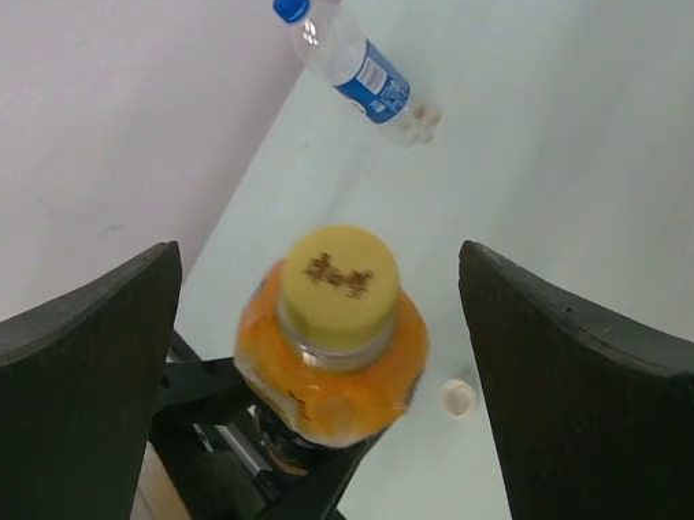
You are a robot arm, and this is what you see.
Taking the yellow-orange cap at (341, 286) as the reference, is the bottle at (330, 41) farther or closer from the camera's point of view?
farther
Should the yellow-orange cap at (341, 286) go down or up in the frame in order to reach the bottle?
up
